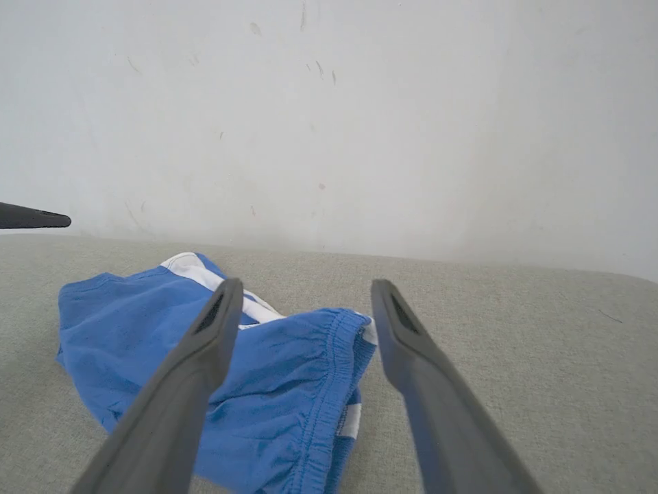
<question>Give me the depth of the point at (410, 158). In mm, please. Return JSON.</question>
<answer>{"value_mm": 475}</answer>
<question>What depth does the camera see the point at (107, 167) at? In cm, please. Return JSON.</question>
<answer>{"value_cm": 59.0}</answer>
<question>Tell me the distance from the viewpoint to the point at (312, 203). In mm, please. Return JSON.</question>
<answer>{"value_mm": 547}</answer>
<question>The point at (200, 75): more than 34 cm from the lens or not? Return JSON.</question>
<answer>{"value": true}</answer>
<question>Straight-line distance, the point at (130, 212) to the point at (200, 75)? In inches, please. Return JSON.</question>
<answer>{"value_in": 12.8}</answer>
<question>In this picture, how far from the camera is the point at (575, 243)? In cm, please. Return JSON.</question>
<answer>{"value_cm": 49.6}</answer>
